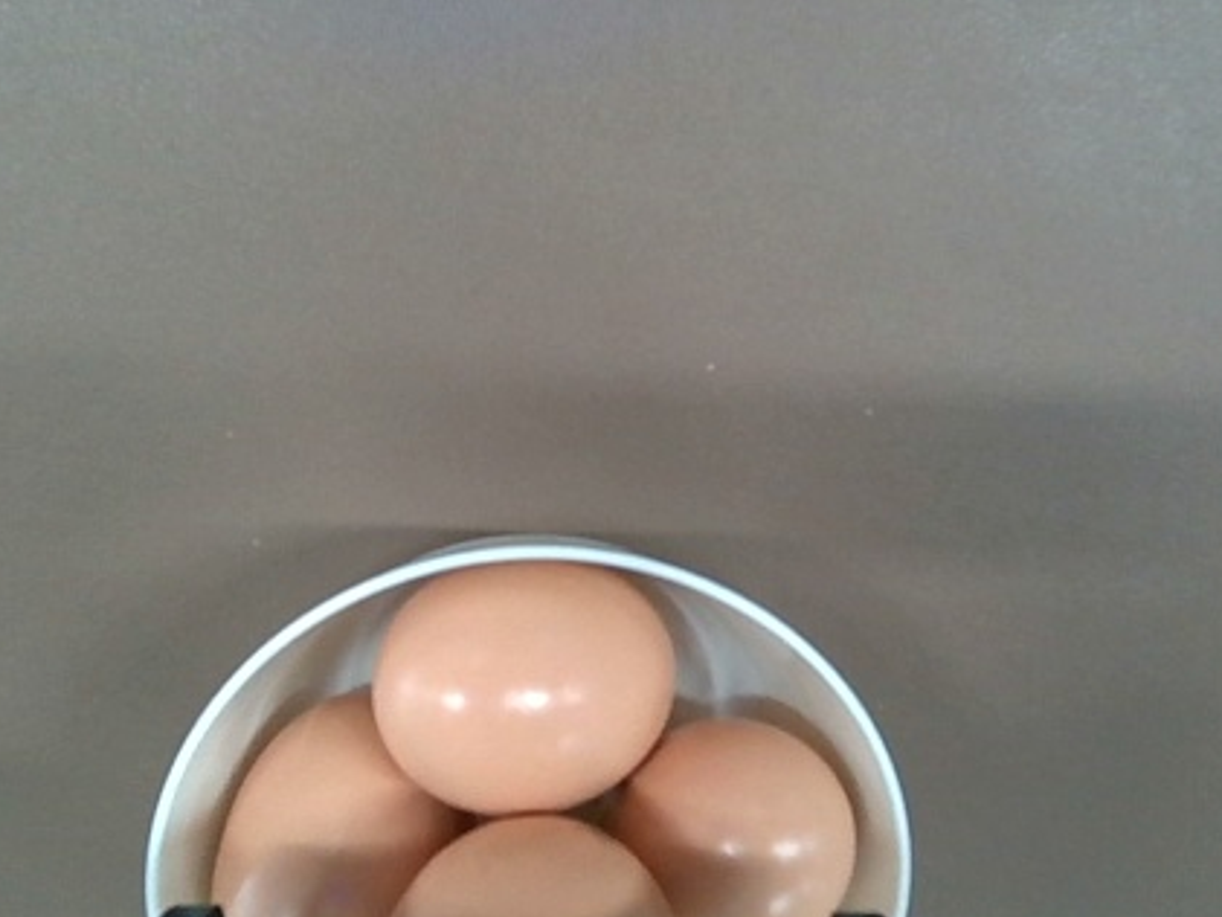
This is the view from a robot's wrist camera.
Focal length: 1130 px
Q: Measure the width of the egg at (523,683) from the image. Measure in centimetres. Round it. Tell me briefly.
A: Just about 5 centimeters.
Q: Which has the larger depth value, the bowl at (741,660) or the egg at (523,683)? Tell me briefly.
A: The bowl is further away.
